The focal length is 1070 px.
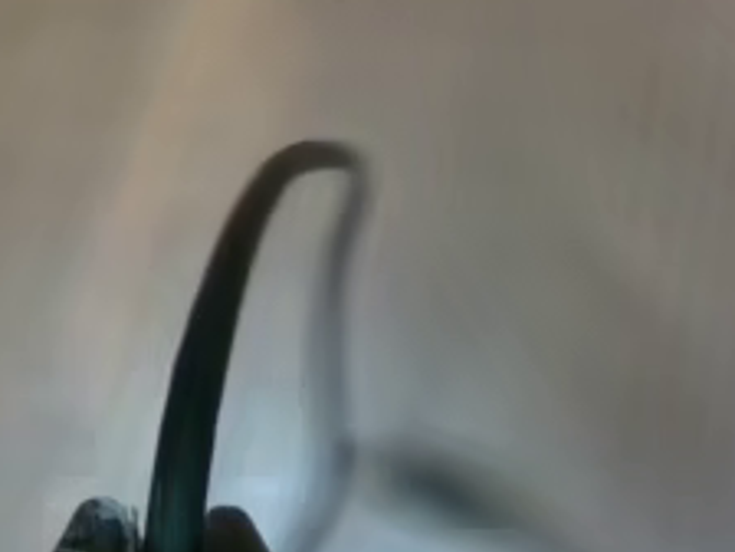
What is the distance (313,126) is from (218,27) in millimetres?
51

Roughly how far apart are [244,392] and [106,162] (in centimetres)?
9.4

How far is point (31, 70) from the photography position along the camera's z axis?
375 millimetres

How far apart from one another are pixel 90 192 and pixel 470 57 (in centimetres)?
13.9

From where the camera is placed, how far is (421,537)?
34.2 cm

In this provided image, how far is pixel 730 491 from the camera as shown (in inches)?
13.18

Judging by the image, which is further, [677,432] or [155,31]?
[155,31]

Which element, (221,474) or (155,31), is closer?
(221,474)

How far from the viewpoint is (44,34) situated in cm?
37.7

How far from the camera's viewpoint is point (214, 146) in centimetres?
36.4

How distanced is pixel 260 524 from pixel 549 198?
0.138m

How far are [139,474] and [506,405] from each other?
0.395ft

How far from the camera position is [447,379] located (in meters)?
0.347

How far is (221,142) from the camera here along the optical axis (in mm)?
364

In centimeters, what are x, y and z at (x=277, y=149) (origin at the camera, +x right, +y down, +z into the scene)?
(-3.1, -4.3, 36.2)

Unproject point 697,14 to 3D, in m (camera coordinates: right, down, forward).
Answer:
(0.103, -0.084, 0.353)

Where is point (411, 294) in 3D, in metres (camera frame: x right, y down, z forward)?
(0.013, 0.005, 0.351)

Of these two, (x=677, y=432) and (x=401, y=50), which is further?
(x=401, y=50)

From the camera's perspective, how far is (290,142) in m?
0.362

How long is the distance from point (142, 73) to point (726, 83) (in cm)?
19.2

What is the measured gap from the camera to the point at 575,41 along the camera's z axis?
35.6 cm
